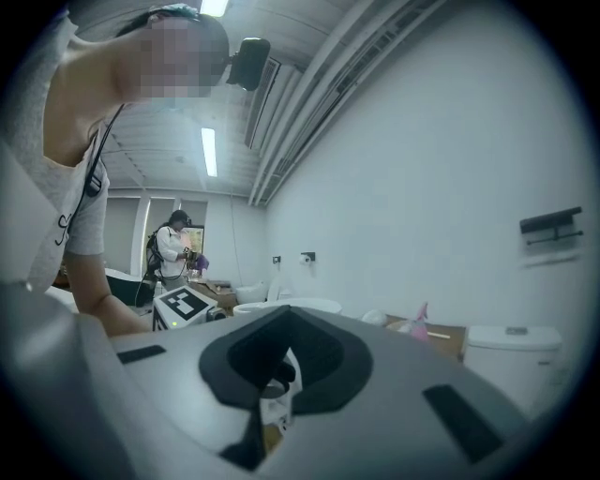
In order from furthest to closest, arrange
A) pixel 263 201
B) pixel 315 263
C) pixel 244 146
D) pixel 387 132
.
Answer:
pixel 263 201, pixel 244 146, pixel 315 263, pixel 387 132

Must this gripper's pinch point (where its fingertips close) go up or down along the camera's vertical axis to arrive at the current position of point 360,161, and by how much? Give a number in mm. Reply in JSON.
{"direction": "up", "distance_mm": 632}

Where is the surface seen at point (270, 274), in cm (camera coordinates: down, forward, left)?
(76.4, 282.8, 61.4)

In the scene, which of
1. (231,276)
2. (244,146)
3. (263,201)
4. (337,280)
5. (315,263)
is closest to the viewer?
(337,280)

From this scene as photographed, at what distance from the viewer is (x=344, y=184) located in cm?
112.7

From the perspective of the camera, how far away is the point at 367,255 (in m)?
0.91

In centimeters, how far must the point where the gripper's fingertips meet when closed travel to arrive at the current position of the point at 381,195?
94.5

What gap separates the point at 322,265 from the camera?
1336 mm

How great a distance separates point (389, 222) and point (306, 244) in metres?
1.01

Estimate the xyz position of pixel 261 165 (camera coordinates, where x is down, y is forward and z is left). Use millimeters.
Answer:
(-1117, 2028, 610)

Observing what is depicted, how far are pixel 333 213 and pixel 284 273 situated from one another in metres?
1.32

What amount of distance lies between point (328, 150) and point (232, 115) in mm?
1273

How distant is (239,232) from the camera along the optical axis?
305.8 cm

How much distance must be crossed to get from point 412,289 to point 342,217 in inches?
28.77

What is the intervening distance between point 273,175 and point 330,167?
1381 millimetres

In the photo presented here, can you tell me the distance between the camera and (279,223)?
8.131 ft

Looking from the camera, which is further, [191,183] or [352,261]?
[191,183]

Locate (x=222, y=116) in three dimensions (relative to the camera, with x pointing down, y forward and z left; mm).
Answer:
(-1501, 1315, 967)

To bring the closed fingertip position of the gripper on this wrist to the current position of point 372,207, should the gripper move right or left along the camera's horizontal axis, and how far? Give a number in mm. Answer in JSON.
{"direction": "right", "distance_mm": 492}

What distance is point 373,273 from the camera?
84.8cm

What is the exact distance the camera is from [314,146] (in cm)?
156.9

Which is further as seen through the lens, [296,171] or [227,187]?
[227,187]

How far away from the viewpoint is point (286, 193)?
2279mm

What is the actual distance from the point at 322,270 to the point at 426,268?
907mm

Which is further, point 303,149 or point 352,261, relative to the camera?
point 303,149

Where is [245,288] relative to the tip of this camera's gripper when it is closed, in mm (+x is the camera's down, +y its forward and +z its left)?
(857, 2237, 972)

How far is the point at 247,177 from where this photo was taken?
102.18 inches
